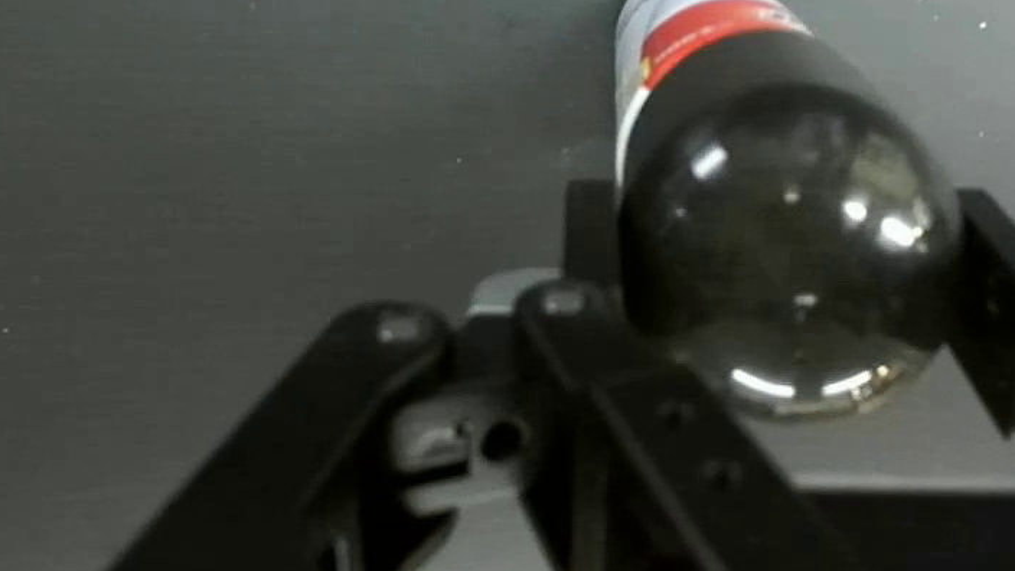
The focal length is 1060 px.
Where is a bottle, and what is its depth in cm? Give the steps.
Location: (786, 206)
Opposite edges: (619, 188), (952, 188)
Size in the image = 952 - 619 = 333 px
Physical size ~ 4.9 cm
Distance from the camera = focal length * physical size / size in the image = 1060 * 4.9 / 333 = 15.6 cm
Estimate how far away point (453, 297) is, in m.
0.365
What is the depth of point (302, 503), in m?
0.089
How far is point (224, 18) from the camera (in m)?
0.339
